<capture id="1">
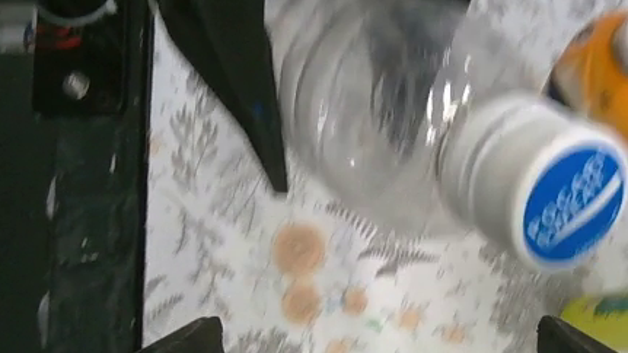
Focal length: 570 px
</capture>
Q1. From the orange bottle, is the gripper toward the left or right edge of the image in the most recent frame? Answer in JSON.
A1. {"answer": "left"}

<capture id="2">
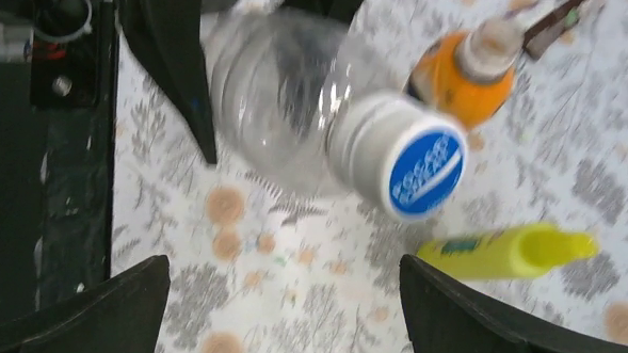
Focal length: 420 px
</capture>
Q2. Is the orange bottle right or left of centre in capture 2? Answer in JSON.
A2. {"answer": "right"}

